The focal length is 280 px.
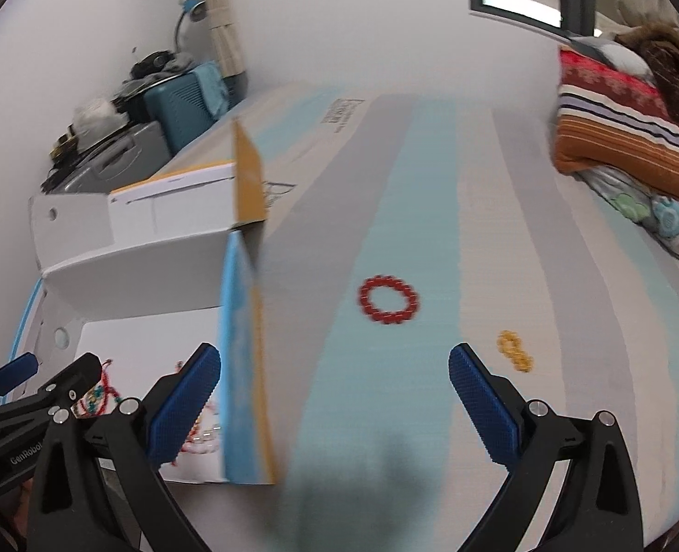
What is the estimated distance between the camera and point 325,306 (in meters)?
0.355

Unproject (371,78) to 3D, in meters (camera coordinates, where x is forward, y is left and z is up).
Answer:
(0.947, -0.131, 0.798)

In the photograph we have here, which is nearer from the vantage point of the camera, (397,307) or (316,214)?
(397,307)

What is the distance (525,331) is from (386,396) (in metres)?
0.200

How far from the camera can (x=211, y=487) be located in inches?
8.16

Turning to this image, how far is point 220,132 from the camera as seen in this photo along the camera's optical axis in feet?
2.612

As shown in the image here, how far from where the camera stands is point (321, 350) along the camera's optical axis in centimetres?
31.4

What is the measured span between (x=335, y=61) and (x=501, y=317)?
3.714 feet

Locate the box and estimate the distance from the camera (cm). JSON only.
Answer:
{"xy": [146, 254], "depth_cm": 27.1}

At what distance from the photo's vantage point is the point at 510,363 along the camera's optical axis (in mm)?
278

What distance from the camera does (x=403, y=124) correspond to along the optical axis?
0.780 m

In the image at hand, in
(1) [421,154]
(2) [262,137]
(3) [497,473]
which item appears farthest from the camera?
(2) [262,137]

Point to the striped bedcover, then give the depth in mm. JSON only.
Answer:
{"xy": [423, 199], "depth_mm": 516}

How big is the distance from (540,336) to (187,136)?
1187 millimetres

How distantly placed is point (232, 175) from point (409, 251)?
0.338 meters

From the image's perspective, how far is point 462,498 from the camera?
0.190 metres

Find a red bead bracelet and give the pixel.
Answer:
(389, 299)

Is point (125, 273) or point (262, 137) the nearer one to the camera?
point (125, 273)

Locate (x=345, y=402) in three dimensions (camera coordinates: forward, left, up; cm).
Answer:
(27.2, -0.6, -12.9)

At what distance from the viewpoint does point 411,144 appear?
2.270 ft
